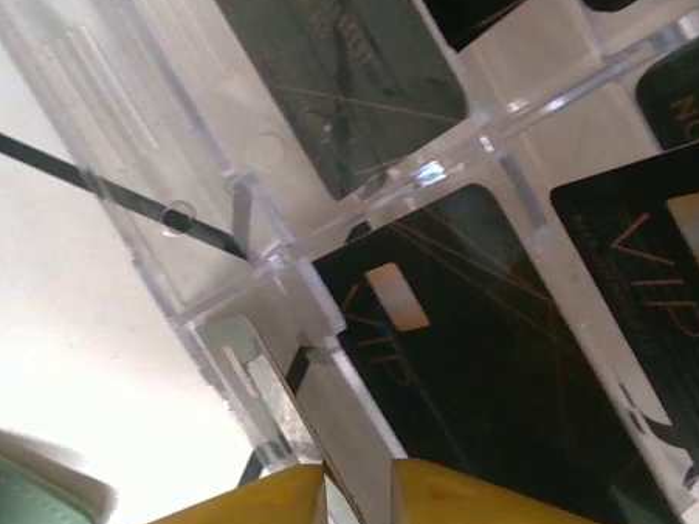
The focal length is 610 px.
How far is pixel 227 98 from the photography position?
0.441ft

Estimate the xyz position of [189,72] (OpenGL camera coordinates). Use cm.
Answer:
(-3.5, 4.2, -13.4)

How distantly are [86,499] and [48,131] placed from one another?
3.25 inches

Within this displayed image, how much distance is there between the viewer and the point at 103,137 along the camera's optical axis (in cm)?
13.3

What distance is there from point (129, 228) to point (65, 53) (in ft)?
0.131

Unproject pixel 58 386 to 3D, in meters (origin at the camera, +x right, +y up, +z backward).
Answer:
(-0.065, -0.028, -0.135)

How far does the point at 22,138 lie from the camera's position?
0.433 ft

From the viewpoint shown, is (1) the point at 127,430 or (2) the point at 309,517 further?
(1) the point at 127,430

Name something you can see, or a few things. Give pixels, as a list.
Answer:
- credit cards [516, 386]
- clear plastic tray [130, 93]

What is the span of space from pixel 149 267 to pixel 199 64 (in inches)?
1.81

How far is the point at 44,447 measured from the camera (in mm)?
135

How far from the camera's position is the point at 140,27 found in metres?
0.133

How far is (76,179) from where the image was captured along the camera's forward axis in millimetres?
133

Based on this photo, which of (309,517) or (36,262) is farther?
(36,262)

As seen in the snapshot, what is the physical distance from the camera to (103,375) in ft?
0.444

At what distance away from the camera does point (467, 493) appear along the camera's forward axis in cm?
7.7
